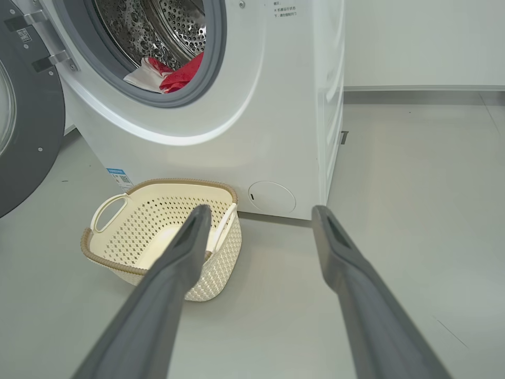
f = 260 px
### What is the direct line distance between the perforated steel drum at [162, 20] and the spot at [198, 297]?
Around 68.6 cm.

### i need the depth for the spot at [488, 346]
Around 37.8 cm.

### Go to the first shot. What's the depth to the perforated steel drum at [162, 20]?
Around 69.6 cm.

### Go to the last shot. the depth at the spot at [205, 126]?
Around 53.4 cm.

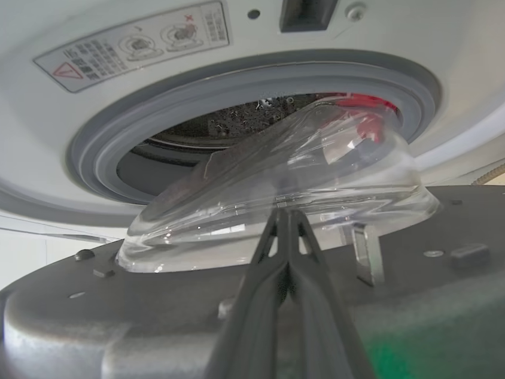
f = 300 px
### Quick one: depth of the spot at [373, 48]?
Around 15.2 cm.

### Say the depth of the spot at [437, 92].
Around 19.7 cm.

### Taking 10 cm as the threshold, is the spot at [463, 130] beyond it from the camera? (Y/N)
Y.

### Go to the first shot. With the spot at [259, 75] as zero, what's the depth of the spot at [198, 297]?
Around 7.9 cm.

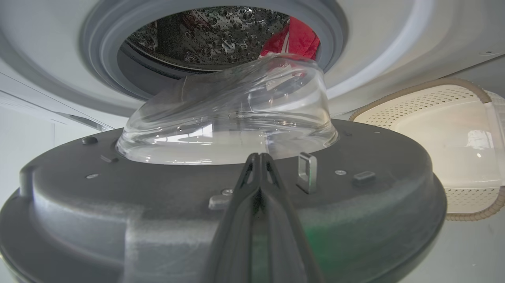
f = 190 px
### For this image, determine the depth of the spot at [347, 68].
Around 30.9 cm.

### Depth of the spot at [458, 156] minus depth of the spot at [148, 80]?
Around 5.4 cm.

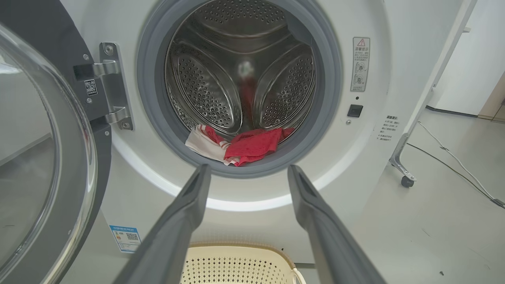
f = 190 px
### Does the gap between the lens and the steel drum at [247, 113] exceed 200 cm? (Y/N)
N.

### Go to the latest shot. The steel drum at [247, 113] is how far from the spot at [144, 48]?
Around 42.9 cm.

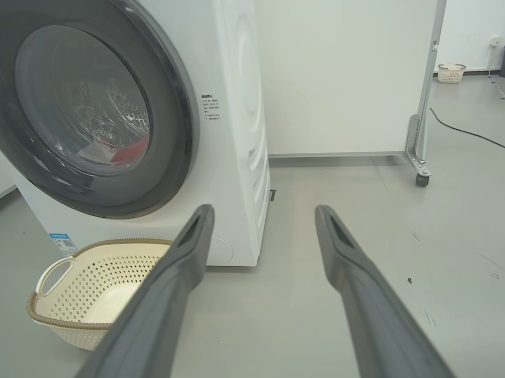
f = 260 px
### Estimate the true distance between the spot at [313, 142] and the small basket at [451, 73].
Around 207.7 cm.

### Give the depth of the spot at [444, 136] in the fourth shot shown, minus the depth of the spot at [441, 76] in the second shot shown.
161.5 cm.

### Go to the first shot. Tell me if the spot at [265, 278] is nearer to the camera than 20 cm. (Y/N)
N.

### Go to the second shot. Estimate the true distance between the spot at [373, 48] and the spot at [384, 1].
Around 3.0 cm.

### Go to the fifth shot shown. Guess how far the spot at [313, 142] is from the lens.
Around 113.6 cm.

